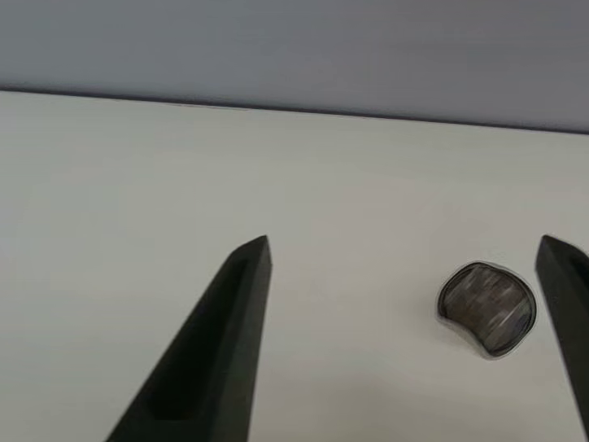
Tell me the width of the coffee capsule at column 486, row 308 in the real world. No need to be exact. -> About 3 centimeters.
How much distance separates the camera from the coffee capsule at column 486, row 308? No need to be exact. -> That's 18 centimeters.
